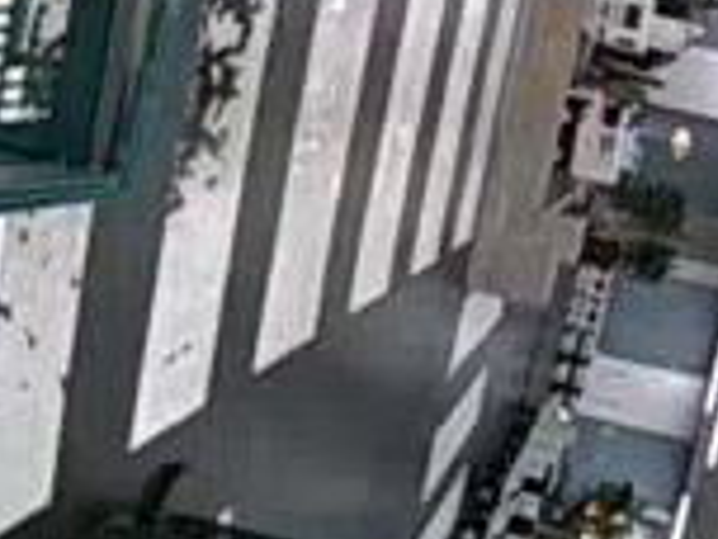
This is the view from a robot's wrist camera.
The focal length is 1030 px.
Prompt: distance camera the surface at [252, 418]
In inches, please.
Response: 141.4

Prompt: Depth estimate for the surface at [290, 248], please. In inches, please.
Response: 137.6

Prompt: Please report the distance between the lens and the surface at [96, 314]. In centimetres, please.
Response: 246.5

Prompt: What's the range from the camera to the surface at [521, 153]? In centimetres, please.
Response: 694.2

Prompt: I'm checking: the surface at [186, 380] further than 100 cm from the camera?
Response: Yes.

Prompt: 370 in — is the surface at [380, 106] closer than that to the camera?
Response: Yes.

